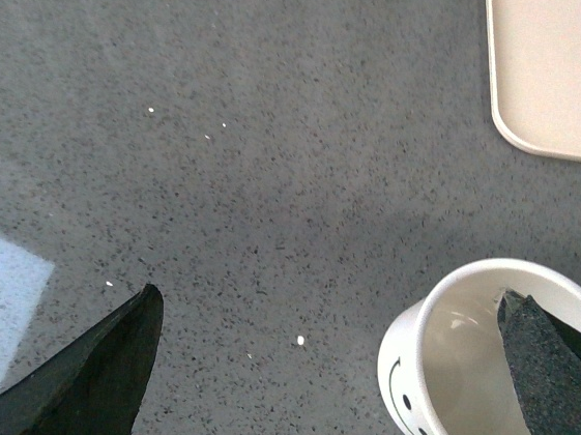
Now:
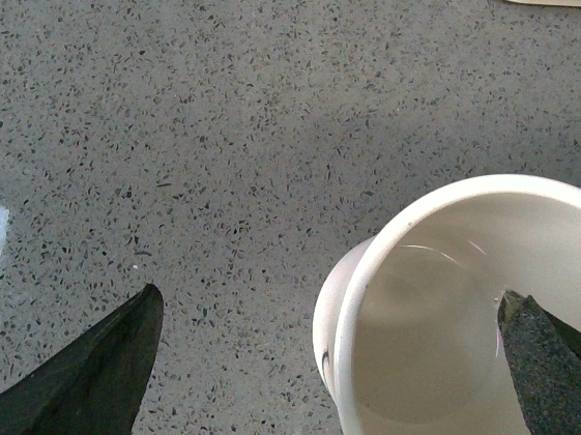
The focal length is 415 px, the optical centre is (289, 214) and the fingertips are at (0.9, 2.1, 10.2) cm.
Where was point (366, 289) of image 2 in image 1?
[424, 328]
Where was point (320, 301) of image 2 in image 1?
[384, 342]
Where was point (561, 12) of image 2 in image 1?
[565, 163]
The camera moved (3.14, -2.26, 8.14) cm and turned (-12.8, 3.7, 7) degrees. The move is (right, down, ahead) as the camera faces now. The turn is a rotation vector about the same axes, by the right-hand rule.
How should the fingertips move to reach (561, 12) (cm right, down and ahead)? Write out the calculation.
Match in image 1: (565, 163)
Lens distortion: small
Corrected for the turn = (565, 163) rotated by (12.8, -3.7, -7) degrees = (530, 36)
Disparity in x = 530 - 561 = -31 px
Pixels from centre = 530 - 289 = 241 px
Depth = (focal length · move right - pixels from centre · move ahead) / disparity = (415 · 3.14 - 241 · 8.14) / (-31) = (1303.1 - 1961.74) / (-31) = -658.64 / (-31) = 21.2 cm
Right of the camera ≈ 14.1 cm
Down from the camera ≈ -10.5 cm
From the fingertips = (right, down, depth) - fingertips = (14.1, -10.5, 21.2) - (0.9, 2.1, 10.2) = (13.2, -12.6, 11.0) cm
Between the fingers? no
